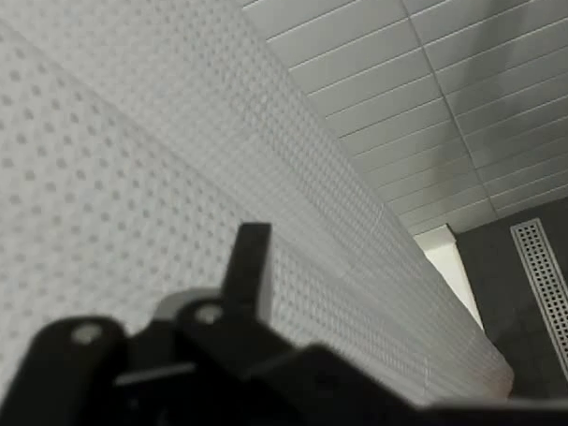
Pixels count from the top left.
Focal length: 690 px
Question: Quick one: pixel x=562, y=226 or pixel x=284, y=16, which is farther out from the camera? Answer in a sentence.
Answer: Between pixel x=284, y=16 and pixel x=562, y=226, the more distant from the lens is pixel x=562, y=226.

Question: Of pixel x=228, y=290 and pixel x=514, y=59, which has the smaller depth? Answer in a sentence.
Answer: Depth-wise, of pixel x=228, y=290 and pixel x=514, y=59, the nearer is pixel x=228, y=290.

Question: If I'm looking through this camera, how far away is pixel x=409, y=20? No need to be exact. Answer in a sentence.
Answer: The camera is separated from pixel x=409, y=20 by 1.03 metres.

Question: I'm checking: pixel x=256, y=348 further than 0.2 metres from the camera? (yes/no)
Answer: No

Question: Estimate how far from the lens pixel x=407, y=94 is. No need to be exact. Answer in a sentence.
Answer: Along the camera's viewing axis, pixel x=407, y=94 is 1.19 metres out.

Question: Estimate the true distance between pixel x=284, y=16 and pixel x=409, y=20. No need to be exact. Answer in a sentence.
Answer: The Euclidean distance from pixel x=284, y=16 to pixel x=409, y=20 measures 0.19 metres.

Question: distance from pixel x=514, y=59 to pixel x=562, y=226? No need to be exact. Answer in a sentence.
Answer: As the crow flies, pixel x=514, y=59 to pixel x=562, y=226 is 0.65 metres.

